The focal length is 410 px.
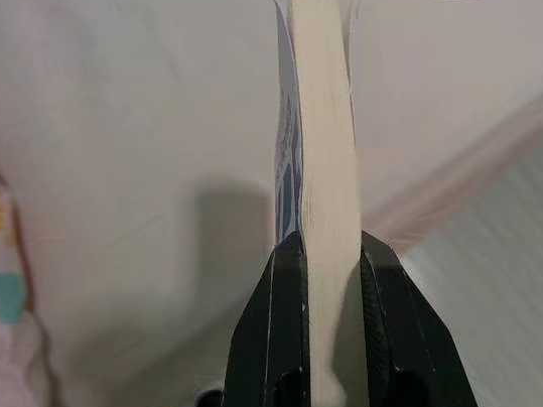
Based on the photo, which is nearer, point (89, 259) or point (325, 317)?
point (325, 317)

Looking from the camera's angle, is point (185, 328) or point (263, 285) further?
point (185, 328)

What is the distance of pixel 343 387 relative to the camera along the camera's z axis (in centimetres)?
7.7

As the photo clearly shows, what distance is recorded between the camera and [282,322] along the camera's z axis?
0.071m

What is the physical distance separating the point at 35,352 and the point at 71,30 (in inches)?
10.60

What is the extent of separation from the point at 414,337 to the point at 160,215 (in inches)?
10.56

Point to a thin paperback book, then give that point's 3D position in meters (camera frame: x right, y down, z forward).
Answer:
(323,117), at (0.014, -0.023, 0.106)

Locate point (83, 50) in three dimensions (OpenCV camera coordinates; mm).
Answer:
(-165, -134, 362)

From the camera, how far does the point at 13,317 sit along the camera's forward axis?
0.288 metres

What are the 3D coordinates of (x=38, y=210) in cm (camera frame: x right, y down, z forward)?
(-17.1, 0.4, 30.9)

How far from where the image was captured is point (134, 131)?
0.336 metres

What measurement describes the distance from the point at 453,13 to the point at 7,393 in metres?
0.476

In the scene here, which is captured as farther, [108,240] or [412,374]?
[108,240]

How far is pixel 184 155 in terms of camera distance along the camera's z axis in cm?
32.7

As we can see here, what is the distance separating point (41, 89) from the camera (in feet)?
1.154

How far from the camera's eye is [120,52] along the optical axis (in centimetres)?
36.0

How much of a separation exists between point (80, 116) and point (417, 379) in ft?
1.135

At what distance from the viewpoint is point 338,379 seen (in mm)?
78
